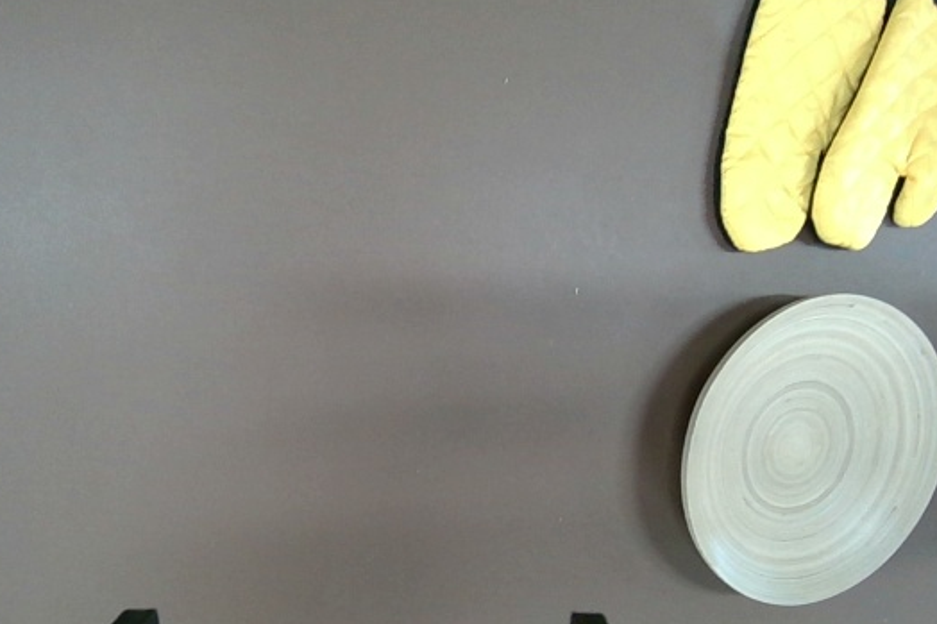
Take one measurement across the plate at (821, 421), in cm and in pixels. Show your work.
Actual span ≈ 29.8 cm
Edge pixels: (754, 598), (874, 299)
Apparent span = √((874 − 754)² + (598 − 299)²) = 322 px
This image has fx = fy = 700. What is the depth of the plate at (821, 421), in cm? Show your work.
Depth = focal length × actual span / apparent span = 700 × 29.8 / 322 = 64.8 cm
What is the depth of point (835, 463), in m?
0.666
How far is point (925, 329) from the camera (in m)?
0.703
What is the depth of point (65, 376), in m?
0.507
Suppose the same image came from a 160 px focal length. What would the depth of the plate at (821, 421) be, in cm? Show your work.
Depth = focal length × actual span / apparent span = 160 × 29.8 / 322 = 14.8 cm
